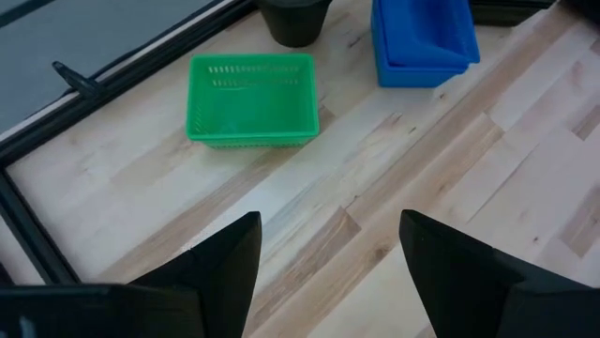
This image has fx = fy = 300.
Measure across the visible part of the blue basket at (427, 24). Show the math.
Real size: about 11.9 cm
Opposite edges: (384, 33), (474, 33)
Apparent size = 474 - 384 = 90 px
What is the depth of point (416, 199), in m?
0.409
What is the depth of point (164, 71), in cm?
44.1
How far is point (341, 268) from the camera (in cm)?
37.6
